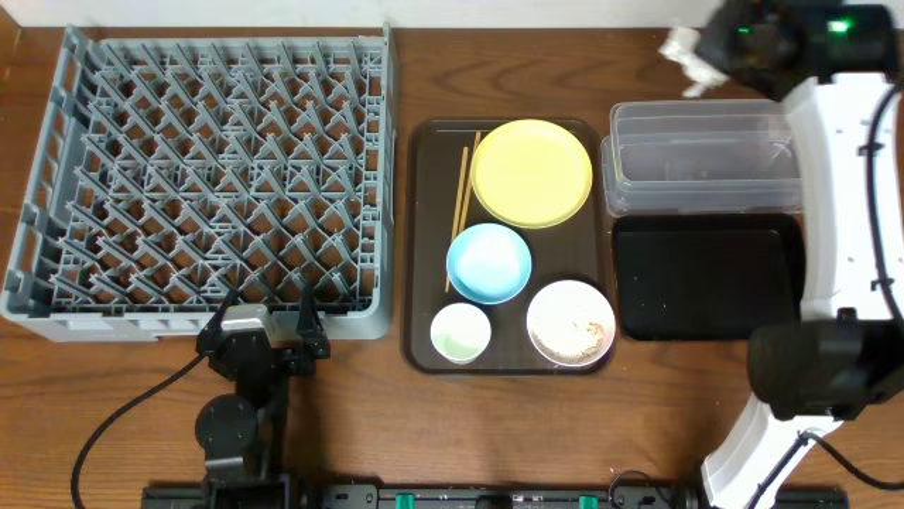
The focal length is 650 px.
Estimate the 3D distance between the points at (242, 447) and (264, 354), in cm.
12.8
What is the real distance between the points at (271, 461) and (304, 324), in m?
0.14
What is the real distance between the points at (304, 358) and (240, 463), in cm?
14.3
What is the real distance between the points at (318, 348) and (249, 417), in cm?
14.4
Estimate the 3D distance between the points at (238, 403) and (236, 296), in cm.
19.3
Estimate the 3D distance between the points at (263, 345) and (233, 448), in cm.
14.2
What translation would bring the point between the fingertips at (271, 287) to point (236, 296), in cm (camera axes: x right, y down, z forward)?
-4.2, 1.0, 0.1
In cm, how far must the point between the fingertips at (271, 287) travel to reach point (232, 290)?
4.4
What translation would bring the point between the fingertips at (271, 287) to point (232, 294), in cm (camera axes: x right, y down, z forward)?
-4.2, 0.8, -1.2
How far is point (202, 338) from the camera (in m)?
0.70
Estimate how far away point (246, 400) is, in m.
0.60
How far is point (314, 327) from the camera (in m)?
0.70
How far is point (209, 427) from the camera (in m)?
0.59
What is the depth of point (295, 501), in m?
0.66
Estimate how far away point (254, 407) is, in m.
0.60
